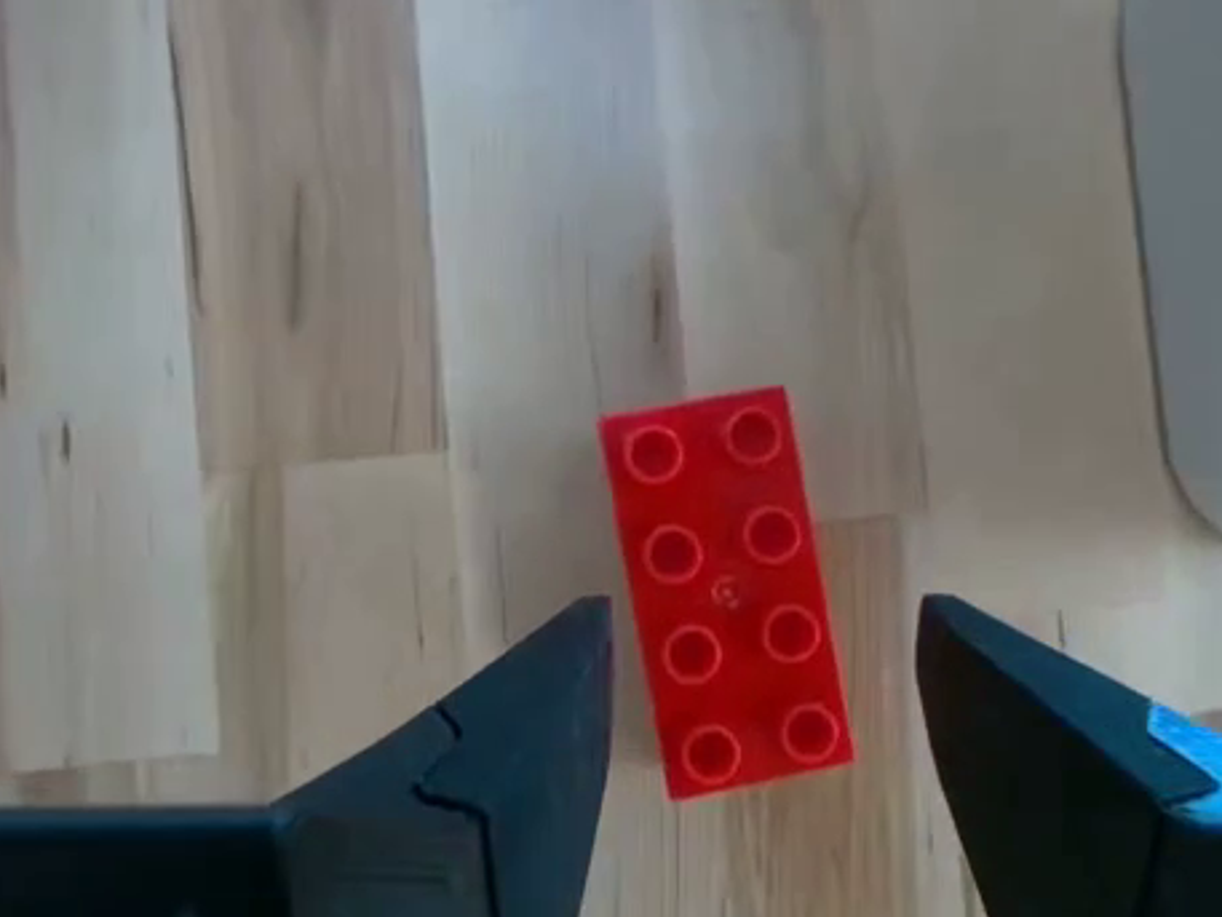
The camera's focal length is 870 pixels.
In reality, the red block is 1.2 inches wide.
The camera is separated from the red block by 5.3 inches.
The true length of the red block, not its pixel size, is 2.4 inches.
